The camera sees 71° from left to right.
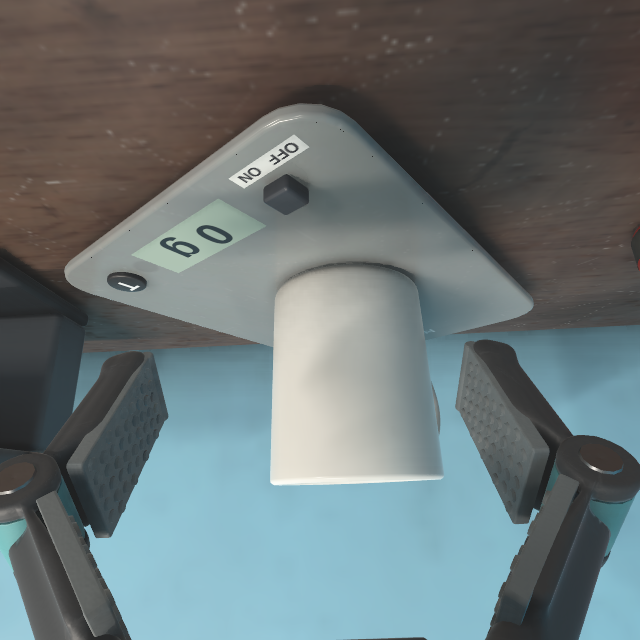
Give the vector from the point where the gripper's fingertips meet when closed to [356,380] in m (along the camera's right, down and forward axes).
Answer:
(0.018, 0.006, 0.049)

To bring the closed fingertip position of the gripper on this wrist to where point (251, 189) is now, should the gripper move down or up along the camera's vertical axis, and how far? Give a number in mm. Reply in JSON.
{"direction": "up", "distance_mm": 65}

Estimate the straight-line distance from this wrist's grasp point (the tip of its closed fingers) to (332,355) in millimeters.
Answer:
55

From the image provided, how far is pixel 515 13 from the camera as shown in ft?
0.390

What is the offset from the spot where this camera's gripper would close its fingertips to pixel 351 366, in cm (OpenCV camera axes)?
(1.6, 0.0, 5.2)

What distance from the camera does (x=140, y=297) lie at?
0.238m

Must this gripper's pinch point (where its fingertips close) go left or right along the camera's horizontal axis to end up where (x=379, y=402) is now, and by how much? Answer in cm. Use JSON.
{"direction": "right", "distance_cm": 2.7}

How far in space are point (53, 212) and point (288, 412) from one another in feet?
0.441

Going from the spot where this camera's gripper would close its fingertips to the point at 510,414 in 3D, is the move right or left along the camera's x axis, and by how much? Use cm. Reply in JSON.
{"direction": "right", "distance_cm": 4.7}

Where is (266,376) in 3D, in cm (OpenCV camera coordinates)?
(-4.5, 4.8, 37.8)

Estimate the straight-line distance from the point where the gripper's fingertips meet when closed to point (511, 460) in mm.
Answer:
58

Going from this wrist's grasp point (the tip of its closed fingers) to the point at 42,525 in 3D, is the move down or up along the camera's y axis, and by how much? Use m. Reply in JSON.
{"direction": "down", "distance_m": 0.018}

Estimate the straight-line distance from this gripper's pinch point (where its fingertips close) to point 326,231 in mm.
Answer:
73

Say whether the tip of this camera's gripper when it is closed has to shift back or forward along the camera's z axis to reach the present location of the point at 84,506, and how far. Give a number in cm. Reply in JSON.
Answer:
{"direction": "back", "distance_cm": 3.6}

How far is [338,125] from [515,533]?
0.319 metres

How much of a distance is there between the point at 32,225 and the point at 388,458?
0.615ft

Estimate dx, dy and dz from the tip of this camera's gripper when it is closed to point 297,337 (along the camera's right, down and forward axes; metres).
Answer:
(-0.007, -0.011, 0.066)

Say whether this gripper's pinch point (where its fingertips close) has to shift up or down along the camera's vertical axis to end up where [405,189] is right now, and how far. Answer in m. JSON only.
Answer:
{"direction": "up", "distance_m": 0.065}

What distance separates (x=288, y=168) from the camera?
14.6 centimetres

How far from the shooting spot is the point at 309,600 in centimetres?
31.8
